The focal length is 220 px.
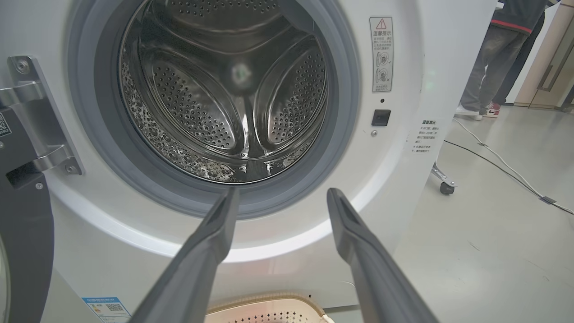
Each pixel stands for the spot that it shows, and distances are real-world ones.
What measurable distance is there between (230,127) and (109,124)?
358 mm

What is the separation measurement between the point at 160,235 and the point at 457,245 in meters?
0.839

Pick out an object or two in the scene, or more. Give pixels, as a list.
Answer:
- washing machine door (20, 225)
- cable (506, 172)

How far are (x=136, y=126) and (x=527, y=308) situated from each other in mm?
957

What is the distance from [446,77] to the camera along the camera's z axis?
0.819ft

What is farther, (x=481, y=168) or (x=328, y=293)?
(x=481, y=168)

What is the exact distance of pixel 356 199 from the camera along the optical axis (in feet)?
1.071

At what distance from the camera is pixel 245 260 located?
0.340 metres

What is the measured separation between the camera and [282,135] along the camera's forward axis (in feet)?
2.065

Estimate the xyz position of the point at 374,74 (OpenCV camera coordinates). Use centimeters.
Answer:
(10.0, -9.9, 25.4)

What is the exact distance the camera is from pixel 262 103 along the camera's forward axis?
0.572m

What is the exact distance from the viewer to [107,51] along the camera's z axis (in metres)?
0.236

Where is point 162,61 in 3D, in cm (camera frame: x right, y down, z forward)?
(-28.9, -23.2, 51.4)

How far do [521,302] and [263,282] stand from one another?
687 millimetres

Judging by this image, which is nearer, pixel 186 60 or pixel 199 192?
pixel 199 192

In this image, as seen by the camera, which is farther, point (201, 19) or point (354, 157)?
point (201, 19)

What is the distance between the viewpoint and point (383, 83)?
10.24 inches

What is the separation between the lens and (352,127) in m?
0.278
